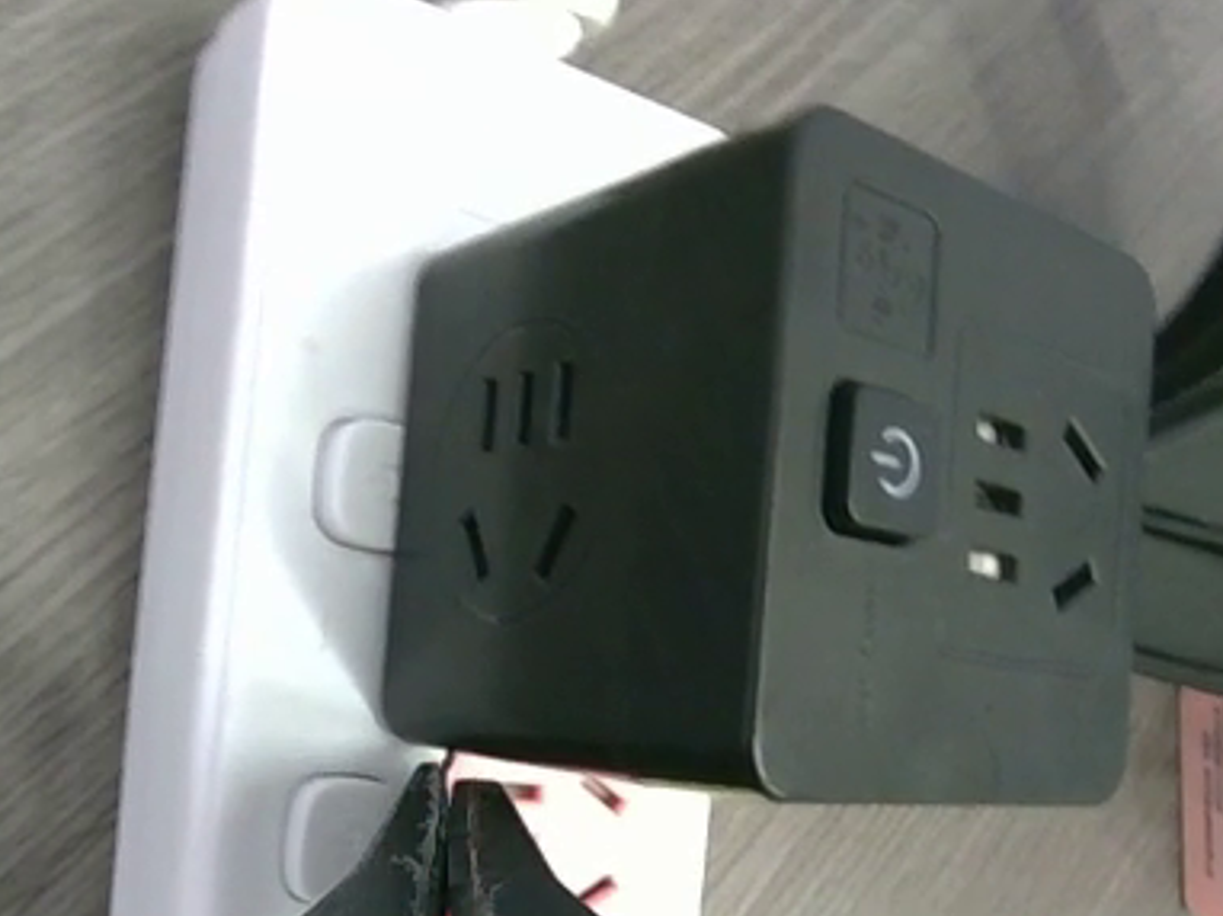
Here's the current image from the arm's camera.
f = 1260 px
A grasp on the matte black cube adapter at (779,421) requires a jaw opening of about 2.2 inches.
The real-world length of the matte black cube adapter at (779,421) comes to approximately 3.1 inches.
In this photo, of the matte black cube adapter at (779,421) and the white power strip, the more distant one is the white power strip.
